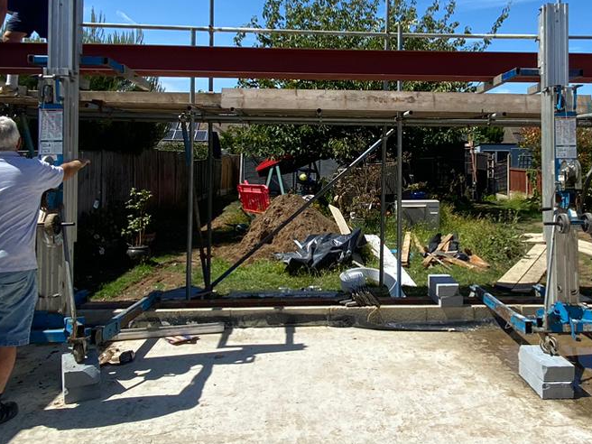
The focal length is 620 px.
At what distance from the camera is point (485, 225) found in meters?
12.9

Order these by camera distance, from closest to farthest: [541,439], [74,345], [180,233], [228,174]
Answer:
[541,439], [74,345], [180,233], [228,174]

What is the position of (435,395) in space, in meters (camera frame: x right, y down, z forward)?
(1.06, 1.26, 4.72)

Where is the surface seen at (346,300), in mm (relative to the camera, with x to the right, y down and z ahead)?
(594, 839, 7026)

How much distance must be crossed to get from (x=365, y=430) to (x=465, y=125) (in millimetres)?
4990

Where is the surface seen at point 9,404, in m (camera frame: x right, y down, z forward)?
(-1.86, 1.17, 4.58)

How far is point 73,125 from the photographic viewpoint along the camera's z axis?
5.18 meters

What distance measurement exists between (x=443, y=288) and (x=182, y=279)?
4.27 meters

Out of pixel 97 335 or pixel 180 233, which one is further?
pixel 180 233

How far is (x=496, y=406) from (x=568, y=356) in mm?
1042

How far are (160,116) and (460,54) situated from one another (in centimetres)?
339

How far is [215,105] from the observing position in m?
6.81

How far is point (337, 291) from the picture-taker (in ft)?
28.5

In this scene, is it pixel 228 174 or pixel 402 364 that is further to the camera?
pixel 228 174

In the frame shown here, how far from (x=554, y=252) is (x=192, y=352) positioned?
3266 mm

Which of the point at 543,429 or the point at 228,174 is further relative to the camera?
the point at 228,174

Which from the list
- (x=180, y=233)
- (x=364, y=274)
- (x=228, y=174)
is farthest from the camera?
(x=228, y=174)

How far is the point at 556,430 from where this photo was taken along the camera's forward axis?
4102 millimetres

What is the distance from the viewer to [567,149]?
4.87 meters

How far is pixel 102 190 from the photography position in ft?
42.3

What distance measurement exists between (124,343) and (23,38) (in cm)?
325

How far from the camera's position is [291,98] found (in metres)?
6.63

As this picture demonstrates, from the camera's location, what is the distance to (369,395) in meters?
4.76
